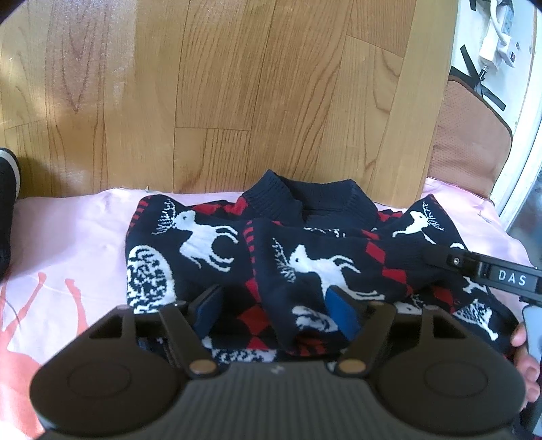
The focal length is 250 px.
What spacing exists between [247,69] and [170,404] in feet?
0.935

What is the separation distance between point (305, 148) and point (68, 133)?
30.0cm

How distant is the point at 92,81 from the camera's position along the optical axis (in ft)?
0.632

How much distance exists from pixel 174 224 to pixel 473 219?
498 mm

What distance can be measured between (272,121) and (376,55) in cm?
15.8

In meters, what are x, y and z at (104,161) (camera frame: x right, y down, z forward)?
(-0.209, -0.082, 0.252)

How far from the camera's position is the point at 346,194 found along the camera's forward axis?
0.314 meters

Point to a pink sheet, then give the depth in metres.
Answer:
(68, 244), 0.177 metres

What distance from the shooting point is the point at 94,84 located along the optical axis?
19.6 cm

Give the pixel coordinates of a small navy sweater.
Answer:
(305, 250)

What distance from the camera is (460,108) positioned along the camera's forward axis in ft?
0.993

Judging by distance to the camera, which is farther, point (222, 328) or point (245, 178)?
point (245, 178)

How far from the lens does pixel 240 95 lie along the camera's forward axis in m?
0.253

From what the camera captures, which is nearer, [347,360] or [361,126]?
[347,360]

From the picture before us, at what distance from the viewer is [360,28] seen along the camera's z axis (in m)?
0.222

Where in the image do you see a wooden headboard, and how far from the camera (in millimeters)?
[237, 102], 257 millimeters

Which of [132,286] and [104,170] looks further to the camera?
[104,170]

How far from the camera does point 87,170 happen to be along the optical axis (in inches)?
9.79

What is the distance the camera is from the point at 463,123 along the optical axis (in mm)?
321

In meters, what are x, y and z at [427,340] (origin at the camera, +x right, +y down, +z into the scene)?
(0.046, 0.034, 0.064)
